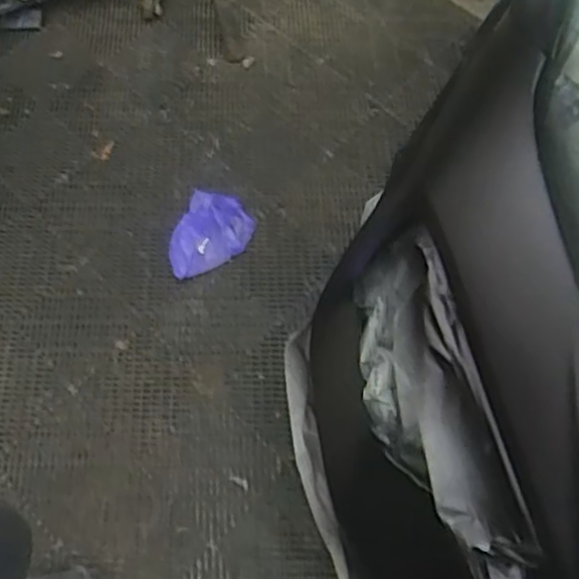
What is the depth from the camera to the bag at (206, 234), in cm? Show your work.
Edge pixels: (198, 189), (197, 276)
Real size across the line of sight ≈ 19.5 cm
Size in pixels = √((198 − 197)² + (276 − 189)²) = 87 px
Focal length ≈ 670 px
Distance = focal length × real size / size in pixels = 670 × 19.5 / 87 = 150.2 cm
